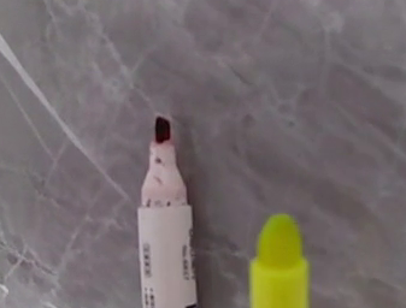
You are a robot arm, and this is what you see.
[INFO] closer to camera (the spot at pixel 7,74 vs the spot at pixel 306,168): The spot at pixel 306,168.
[INFO] the spot at pixel 93,116 vs the spot at pixel 395,172 nearer camera: The spot at pixel 395,172.
[INFO] camera proximity the spot at pixel 28,19 vs the spot at pixel 404,229: The spot at pixel 404,229.
